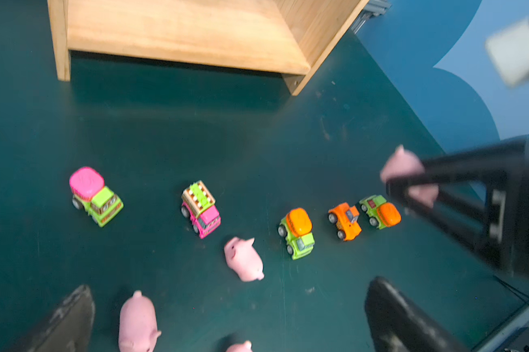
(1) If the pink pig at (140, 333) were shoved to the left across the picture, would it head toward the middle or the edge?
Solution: the edge
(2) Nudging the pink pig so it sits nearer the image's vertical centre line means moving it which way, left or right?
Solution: right
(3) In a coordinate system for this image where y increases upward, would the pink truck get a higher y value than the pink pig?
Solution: yes
